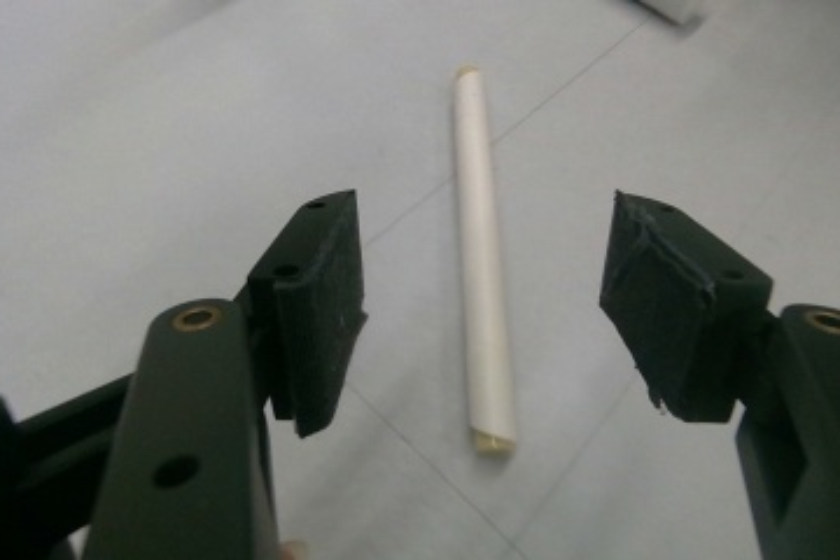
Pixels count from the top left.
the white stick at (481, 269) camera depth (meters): 0.16
